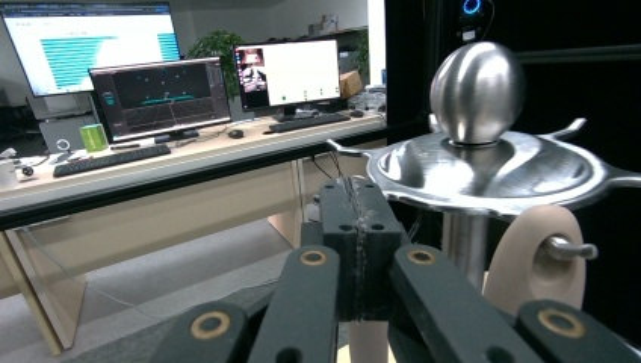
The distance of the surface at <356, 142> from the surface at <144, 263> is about 141.3 centimeters.
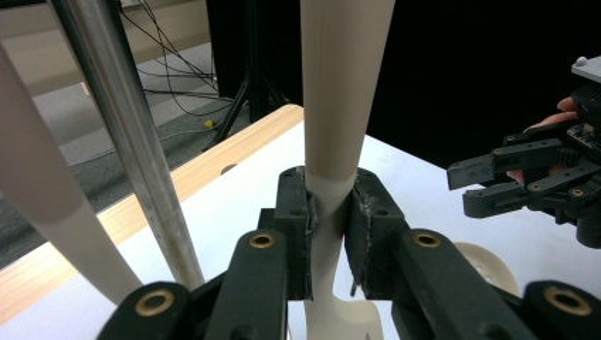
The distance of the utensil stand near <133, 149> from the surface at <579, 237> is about 35.3 centimeters.
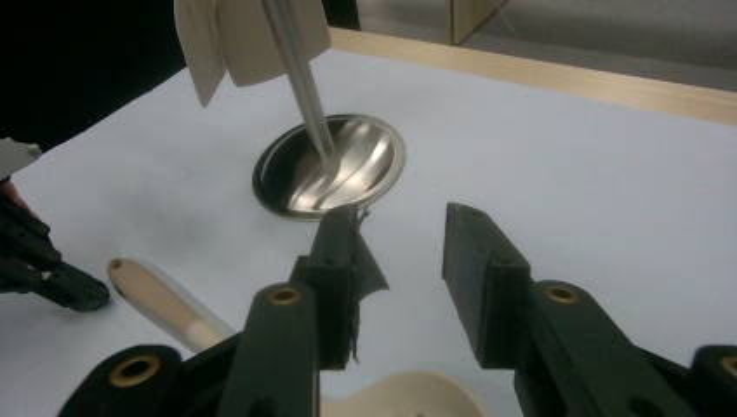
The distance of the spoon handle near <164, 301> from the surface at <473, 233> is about 26.0 centimeters.
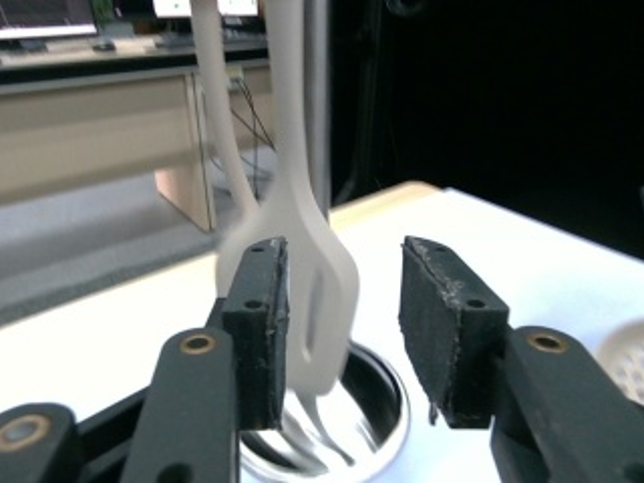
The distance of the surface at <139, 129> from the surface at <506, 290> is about 136.9 centimeters.
